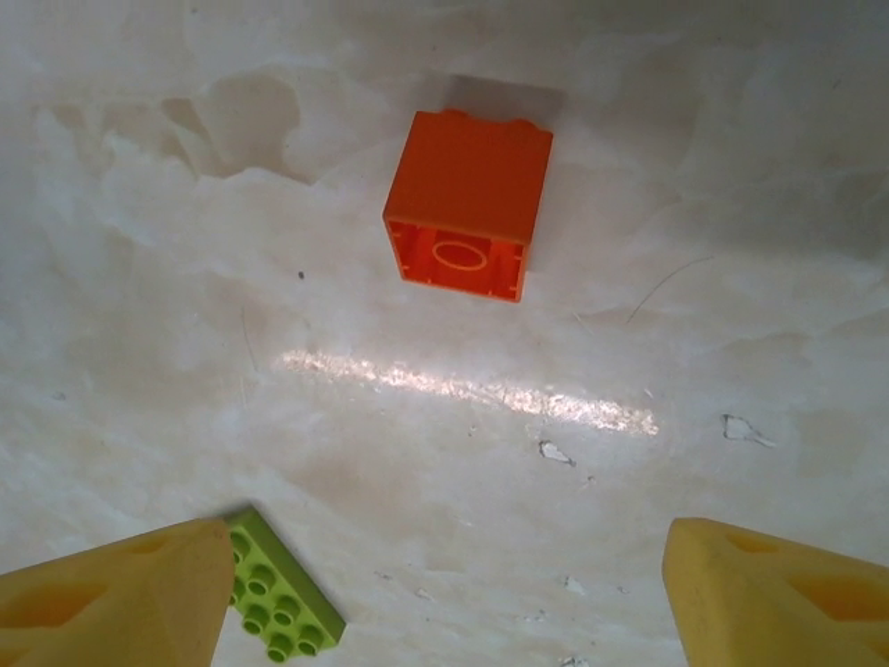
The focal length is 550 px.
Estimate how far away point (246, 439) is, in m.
0.189
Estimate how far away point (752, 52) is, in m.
0.116
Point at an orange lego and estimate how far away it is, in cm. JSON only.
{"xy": [467, 186], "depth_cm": 11.6}
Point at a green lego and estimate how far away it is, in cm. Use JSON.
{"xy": [279, 600], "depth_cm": 20.5}
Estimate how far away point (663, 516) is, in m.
0.167
